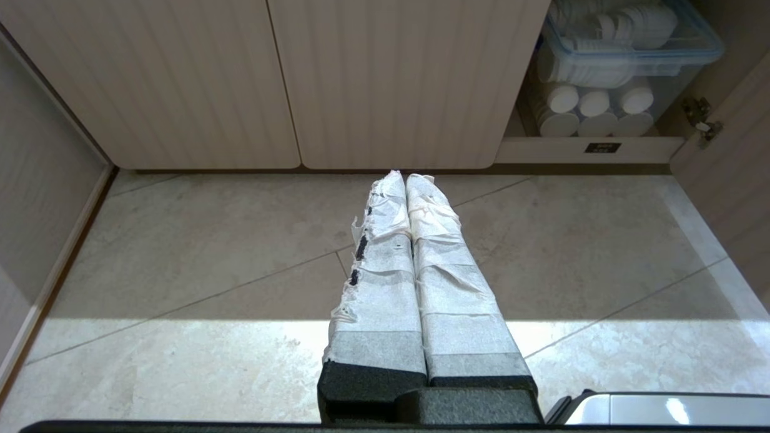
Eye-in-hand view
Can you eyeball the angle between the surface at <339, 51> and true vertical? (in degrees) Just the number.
3
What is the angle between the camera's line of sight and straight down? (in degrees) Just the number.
35
